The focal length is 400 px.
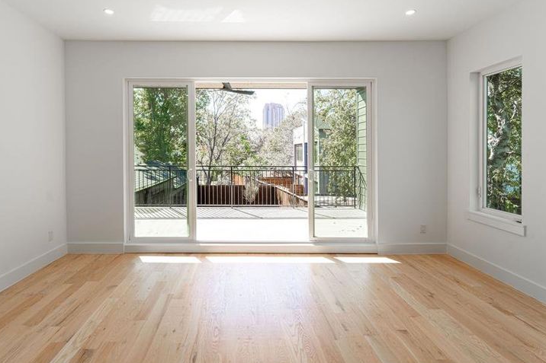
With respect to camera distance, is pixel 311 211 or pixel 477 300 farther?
pixel 311 211

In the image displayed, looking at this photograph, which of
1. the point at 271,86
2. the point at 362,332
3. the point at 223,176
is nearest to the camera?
the point at 362,332

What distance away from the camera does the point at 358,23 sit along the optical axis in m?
4.30

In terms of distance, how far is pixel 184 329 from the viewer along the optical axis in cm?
279

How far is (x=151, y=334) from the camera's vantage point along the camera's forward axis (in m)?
2.70

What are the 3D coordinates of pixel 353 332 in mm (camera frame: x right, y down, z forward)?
(546, 1033, 2802)

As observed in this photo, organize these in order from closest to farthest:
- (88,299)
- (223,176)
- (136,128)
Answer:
(88,299) → (136,128) → (223,176)

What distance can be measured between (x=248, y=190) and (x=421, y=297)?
5582 millimetres

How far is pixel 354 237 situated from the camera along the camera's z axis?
5259mm

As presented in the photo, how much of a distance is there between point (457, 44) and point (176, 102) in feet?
11.4

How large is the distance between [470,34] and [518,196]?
1878 mm

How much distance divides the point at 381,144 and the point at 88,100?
12.1ft

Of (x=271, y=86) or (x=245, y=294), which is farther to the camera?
(x=271, y=86)

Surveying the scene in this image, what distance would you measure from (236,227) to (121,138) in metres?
2.66

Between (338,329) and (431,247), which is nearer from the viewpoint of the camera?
(338,329)

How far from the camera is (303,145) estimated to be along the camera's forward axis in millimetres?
9687

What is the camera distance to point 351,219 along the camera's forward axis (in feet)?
17.2

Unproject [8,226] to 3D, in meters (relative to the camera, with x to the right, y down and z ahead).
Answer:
(-2.50, 0.42, 3.65)

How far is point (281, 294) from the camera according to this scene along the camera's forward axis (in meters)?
3.57

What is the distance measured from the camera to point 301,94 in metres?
11.6

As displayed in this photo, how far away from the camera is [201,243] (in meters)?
5.06

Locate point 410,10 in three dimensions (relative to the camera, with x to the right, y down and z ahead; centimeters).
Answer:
(134, -168, 395)

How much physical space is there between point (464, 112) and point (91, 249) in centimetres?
477
